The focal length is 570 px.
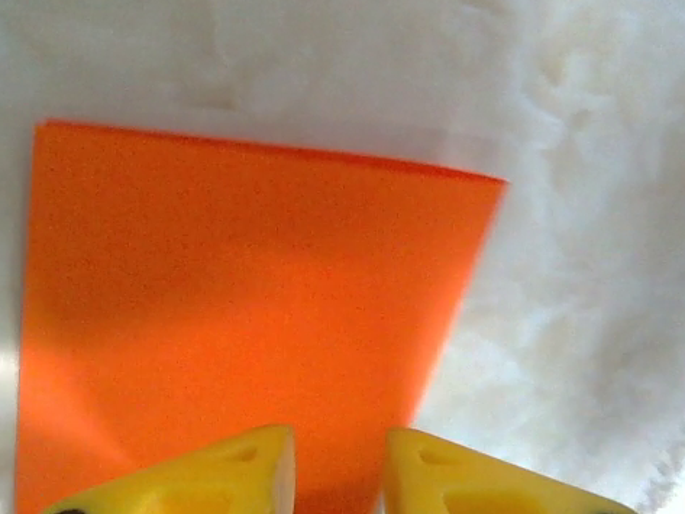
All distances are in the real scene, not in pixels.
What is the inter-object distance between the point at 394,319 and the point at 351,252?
26mm

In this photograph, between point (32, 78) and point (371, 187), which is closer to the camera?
point (32, 78)

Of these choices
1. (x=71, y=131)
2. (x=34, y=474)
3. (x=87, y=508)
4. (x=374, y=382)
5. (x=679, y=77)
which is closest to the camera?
(x=87, y=508)

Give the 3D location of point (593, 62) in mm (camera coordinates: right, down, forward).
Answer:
(65, -50, 146)

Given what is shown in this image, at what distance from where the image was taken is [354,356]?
0.139m

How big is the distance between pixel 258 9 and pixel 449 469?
7.7 cm

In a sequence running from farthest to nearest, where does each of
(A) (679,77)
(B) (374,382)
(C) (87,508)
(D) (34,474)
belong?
1. (A) (679,77)
2. (B) (374,382)
3. (D) (34,474)
4. (C) (87,508)

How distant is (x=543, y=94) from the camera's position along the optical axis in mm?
141

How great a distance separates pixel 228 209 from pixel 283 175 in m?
0.012

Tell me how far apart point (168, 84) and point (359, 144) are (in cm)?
4.1

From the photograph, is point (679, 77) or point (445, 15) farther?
point (679, 77)

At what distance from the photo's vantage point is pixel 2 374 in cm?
9.6

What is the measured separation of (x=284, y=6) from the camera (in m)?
0.096

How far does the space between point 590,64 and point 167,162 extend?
0.366ft

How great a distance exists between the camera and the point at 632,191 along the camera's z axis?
184 mm

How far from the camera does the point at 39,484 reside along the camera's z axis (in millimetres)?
109

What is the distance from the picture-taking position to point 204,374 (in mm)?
118

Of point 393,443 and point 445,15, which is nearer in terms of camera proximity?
point 393,443

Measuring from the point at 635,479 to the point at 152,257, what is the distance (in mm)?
311

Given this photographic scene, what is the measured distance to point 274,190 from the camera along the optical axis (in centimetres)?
10.7

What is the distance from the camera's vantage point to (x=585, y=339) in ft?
0.686

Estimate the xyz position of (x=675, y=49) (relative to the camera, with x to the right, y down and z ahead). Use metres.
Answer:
(0.096, -0.060, 0.164)

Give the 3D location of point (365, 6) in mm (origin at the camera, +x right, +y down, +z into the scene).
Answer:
(4, -46, 104)
